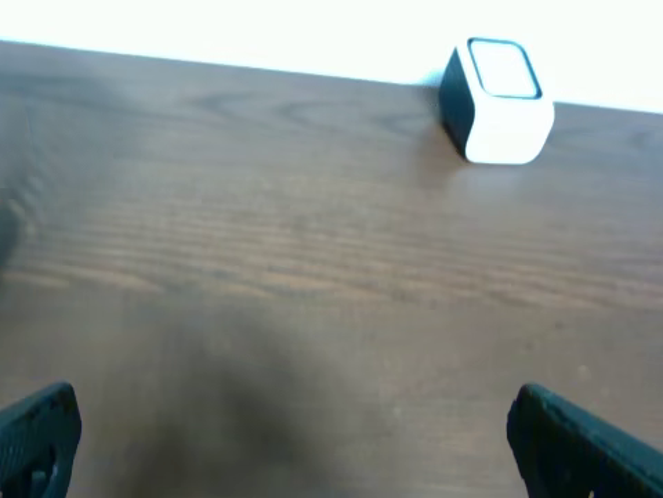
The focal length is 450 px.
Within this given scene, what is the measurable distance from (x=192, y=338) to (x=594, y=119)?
588 mm

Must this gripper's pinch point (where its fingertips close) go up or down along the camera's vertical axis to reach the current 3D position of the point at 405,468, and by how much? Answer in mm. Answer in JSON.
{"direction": "down", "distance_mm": 88}

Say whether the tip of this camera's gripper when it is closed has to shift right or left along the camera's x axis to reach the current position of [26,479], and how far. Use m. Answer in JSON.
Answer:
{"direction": "left", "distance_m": 0.047}

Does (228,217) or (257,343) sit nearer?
(257,343)

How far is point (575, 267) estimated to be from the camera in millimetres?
397

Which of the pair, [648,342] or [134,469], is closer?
[134,469]

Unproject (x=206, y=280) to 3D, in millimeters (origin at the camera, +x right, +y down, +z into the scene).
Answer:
(-89, 22, 314)

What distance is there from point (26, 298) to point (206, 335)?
0.12m

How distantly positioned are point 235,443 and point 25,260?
196 millimetres

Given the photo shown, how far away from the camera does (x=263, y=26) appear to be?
0.51 meters

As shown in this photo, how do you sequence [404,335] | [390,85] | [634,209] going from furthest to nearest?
1. [390,85]
2. [634,209]
3. [404,335]

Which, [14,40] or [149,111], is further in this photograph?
[14,40]

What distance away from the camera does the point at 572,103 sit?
638 millimetres

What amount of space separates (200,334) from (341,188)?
0.20 meters

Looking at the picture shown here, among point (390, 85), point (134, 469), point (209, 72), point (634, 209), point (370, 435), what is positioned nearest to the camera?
point (134, 469)

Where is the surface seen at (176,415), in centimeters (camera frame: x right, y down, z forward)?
(-8.8, 9.4, 24.5)

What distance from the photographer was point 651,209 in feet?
1.58

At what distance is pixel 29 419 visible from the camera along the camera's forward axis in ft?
0.24

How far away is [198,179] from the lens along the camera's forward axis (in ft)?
1.27

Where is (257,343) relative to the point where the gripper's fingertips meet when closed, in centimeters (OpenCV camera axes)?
(-3.9, 2.7, 19.2)

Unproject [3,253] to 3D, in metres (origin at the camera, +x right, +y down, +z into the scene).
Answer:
(-0.231, 0.003, 0.295)

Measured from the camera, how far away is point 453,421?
0.28 meters

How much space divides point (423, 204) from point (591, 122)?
1.095 ft

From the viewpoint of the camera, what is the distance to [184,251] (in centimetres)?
32.8

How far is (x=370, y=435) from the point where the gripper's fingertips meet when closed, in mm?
184

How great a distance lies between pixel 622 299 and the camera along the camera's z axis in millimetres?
380

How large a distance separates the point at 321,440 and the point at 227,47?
1.495ft
